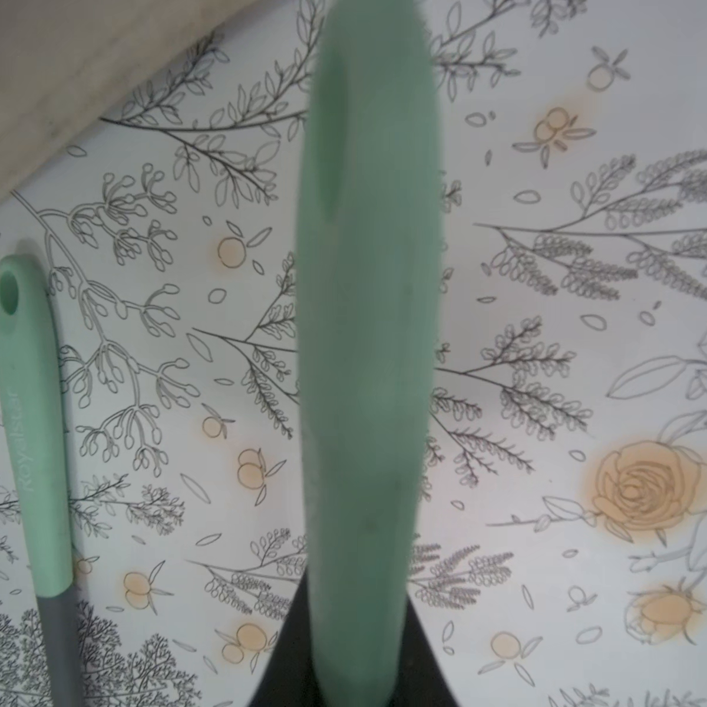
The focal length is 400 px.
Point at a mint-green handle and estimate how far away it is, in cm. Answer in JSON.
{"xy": [26, 354], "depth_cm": 13.1}
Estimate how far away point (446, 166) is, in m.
0.110
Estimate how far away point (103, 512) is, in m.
0.149
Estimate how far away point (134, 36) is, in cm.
10.6
